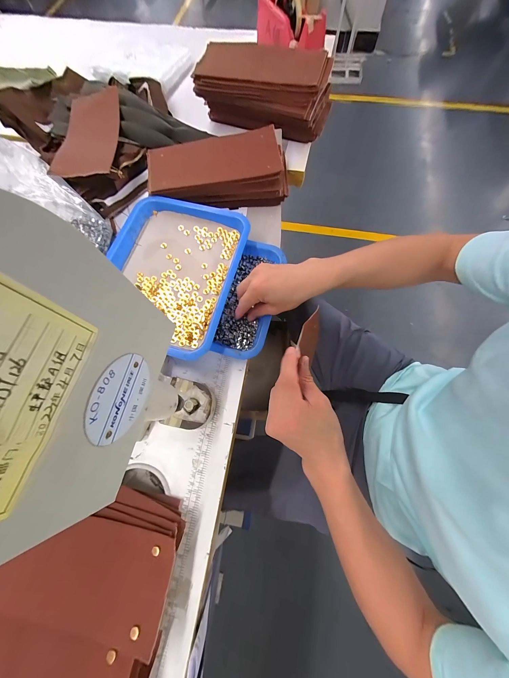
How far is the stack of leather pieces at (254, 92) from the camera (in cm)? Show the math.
Edges: (194, 91), (329, 91)
Physical size ~ 30.1 cm
Apparent size = 329 - 194 = 135 px
Focal length ~ 240 px
Depth = focal length * physical size / apparent size = 240 * 30.1 / 135 = 53.5 cm
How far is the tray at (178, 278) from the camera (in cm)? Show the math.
Edges: (220, 209), (170, 356)
Physical size ~ 27.1 cm
Apparent size = sqrt((220 - 170)**2 + (356 - 209)**2) = 155 px
Depth = focal length * physical size / apparent size = 240 * 27.1 / 155 = 42.0 cm
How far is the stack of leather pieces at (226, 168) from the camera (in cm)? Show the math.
Edges: (147, 189), (285, 163)
Physical size ~ 28.6 cm
Apparent size = sqrt((285 - 147)**2 + (189 - 163)**2) = 140 px
Depth = focal length * physical size / apparent size = 240 * 28.6 / 140 = 49.0 cm
